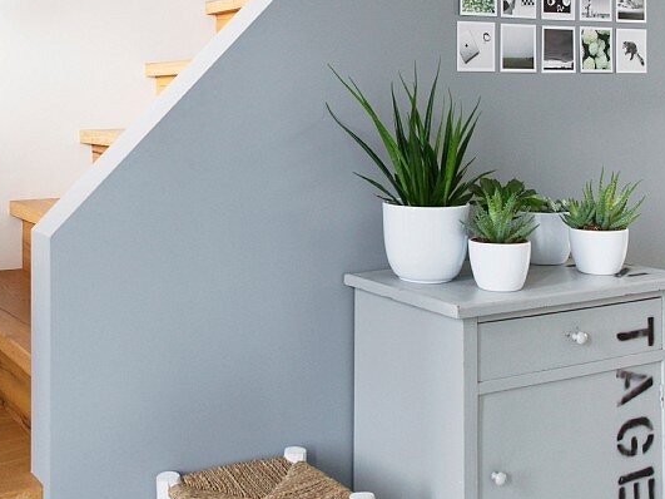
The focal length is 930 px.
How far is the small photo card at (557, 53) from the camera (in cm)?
228.5
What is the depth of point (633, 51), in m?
2.416
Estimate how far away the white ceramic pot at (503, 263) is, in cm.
175.2
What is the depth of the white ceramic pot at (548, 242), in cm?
202.3
